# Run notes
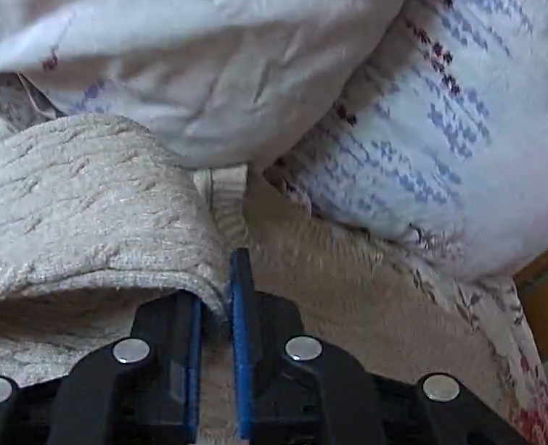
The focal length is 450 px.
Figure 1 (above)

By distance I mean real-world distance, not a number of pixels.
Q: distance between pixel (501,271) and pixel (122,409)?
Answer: roughly 540 mm
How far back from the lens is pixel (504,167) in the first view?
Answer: roughly 361 mm
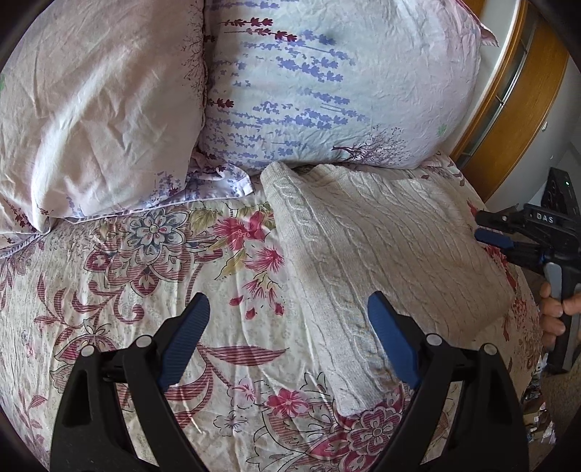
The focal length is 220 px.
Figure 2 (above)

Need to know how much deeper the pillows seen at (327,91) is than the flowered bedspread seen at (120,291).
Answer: roughly 27 mm
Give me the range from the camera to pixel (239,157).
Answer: roughly 226 mm
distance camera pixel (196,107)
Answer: roughly 164 mm
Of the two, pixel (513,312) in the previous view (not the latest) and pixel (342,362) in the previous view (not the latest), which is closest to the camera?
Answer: pixel (342,362) in the previous view (not the latest)
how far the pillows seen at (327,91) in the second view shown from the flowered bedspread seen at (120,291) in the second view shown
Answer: roughly 266 mm
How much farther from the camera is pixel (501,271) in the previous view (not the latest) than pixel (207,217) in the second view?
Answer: 296 mm
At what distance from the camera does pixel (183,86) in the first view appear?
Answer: roughly 233 mm
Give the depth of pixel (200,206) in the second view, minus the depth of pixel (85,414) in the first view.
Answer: 159 mm
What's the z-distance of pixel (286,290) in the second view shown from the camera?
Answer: roughly 186 mm
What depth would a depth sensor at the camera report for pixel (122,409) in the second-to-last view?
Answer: roughly 69 mm
